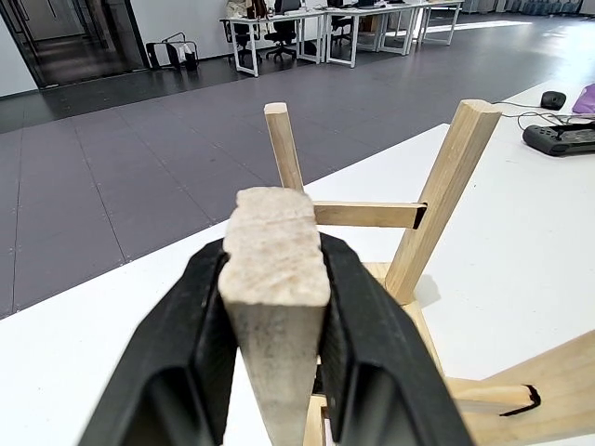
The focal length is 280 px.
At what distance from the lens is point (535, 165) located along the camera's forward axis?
0.607m

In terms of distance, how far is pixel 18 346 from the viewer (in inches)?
13.22

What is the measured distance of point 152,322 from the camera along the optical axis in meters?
0.057

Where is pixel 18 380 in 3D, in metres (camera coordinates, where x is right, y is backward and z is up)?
(-0.305, -0.305, -0.163)

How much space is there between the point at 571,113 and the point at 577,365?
102.6 cm

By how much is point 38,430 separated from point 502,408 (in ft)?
1.302

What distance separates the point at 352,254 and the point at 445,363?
0.973 ft

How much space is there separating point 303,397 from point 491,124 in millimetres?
219

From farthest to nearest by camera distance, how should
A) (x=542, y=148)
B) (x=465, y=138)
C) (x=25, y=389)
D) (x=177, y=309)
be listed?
(x=542, y=148)
(x=25, y=389)
(x=465, y=138)
(x=177, y=309)

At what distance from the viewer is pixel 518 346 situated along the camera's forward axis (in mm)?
306

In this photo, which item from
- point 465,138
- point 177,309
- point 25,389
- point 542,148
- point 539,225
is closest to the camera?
point 177,309

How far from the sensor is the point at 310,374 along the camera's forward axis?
84mm

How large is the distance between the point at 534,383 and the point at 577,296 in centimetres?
28.0

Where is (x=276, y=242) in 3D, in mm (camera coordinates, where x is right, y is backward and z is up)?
(-4, -71, -2)

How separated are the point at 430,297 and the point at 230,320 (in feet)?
1.154

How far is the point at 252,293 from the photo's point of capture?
6.0 cm

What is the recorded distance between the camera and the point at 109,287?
396 millimetres

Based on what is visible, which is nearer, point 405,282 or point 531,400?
point 531,400

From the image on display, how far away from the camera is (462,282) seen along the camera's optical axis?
373 mm

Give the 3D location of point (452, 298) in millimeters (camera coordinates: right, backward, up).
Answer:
(199, -354, -82)

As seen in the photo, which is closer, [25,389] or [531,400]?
[531,400]

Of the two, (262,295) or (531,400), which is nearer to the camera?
(262,295)

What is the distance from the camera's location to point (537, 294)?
13.93 inches
